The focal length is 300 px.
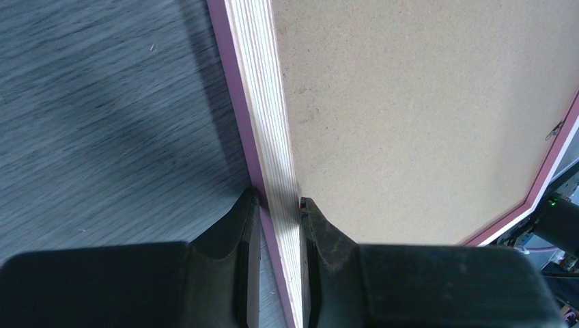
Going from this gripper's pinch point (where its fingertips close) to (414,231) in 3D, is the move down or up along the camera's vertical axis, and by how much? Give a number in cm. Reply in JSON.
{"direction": "down", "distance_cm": 3.9}

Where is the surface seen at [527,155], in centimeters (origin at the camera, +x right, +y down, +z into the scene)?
(24.1, -0.9, 29.5)

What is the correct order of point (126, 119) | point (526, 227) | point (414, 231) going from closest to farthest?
point (126, 119) < point (414, 231) < point (526, 227)

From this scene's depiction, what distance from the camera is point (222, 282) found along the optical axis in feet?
0.15

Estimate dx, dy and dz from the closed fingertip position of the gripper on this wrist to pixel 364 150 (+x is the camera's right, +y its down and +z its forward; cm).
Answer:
(4.7, -2.7, 2.4)

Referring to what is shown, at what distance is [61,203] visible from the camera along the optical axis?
0.11 meters

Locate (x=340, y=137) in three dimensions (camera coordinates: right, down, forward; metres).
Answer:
(0.027, -0.015, 0.159)

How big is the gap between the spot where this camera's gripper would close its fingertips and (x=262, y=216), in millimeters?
41

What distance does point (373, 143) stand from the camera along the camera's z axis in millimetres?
174

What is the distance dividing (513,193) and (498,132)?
12.8 centimetres

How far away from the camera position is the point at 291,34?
11.9 cm

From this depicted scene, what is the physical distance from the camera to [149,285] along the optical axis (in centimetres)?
3.1

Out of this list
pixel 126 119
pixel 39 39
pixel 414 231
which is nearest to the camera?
pixel 39 39

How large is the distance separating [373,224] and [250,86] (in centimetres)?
14.7

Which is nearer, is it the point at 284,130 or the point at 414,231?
the point at 284,130

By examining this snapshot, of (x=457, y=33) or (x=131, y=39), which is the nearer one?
(x=131, y=39)

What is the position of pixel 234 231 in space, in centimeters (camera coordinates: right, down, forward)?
(-1.7, 2.1, 9.3)

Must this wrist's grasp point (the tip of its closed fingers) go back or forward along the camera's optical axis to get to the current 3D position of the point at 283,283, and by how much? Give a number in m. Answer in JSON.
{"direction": "forward", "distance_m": 0.043}

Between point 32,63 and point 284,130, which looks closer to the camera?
point 32,63

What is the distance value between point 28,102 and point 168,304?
0.10 metres

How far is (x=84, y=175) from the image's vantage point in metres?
0.11

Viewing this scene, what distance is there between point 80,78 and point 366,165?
0.15 meters

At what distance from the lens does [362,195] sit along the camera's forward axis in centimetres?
19.2

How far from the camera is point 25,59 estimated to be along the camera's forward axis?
0.09 meters

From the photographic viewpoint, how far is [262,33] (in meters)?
0.11

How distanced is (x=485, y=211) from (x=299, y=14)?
0.996ft

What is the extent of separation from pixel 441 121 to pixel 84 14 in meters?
0.20
